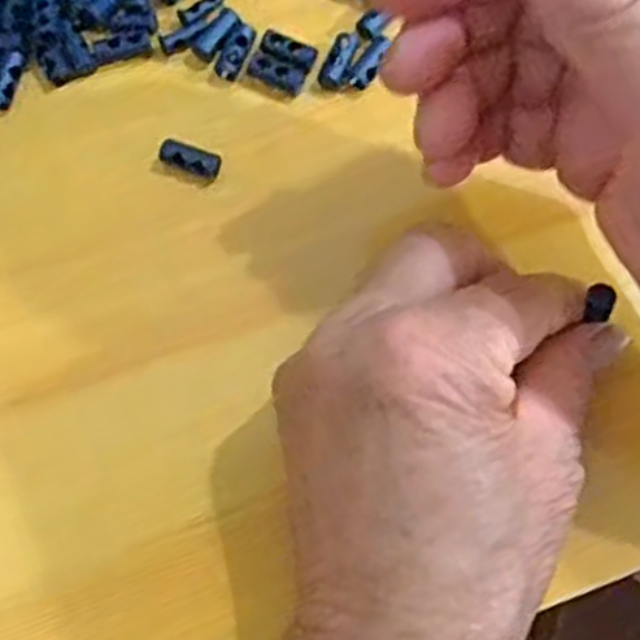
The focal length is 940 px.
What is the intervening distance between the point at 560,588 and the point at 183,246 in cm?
14.5

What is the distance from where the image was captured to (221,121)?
0.297 metres

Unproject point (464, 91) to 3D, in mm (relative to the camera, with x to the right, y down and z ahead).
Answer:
(36, -56, 230)

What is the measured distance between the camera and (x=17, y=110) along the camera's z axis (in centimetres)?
29.8

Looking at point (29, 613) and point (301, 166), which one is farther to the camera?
point (301, 166)

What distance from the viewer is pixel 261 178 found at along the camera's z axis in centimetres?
29.1

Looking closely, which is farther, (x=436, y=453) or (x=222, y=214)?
(x=222, y=214)

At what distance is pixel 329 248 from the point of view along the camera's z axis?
28.7 cm

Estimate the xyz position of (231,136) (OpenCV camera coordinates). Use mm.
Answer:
(-28, -57, 295)

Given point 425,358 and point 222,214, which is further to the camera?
point 222,214

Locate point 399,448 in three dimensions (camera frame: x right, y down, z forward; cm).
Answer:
(1.7, 2.7, 20.4)

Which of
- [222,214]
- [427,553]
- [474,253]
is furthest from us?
[222,214]

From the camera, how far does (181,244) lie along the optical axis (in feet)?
0.938

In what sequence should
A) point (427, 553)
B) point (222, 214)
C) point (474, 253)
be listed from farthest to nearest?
point (222, 214) → point (474, 253) → point (427, 553)

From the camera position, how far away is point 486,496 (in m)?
0.205

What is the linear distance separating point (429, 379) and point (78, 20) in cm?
17.9

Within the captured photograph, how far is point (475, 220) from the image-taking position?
28.7 cm

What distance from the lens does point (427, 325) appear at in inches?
8.23

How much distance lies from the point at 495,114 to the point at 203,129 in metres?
0.097

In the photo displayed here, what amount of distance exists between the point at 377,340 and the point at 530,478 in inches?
1.91

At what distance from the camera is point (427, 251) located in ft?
0.777

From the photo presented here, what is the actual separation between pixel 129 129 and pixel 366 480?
148 millimetres

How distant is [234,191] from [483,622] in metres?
0.148
